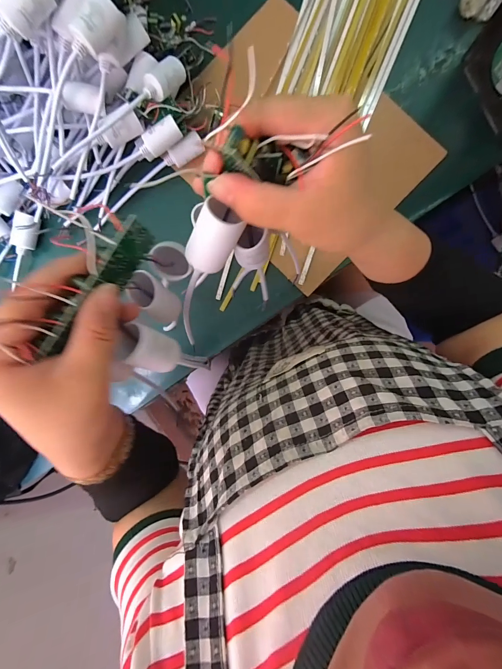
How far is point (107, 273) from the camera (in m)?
0.178
